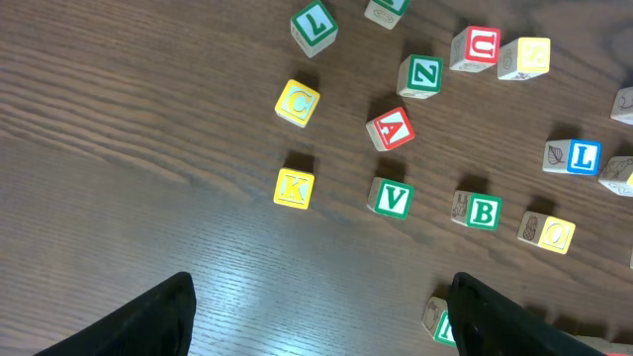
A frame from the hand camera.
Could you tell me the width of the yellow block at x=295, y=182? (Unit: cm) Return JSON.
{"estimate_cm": 2.9}
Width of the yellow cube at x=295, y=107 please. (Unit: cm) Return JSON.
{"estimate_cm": 3.0}
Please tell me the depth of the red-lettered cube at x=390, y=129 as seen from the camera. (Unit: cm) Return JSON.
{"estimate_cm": 27.6}
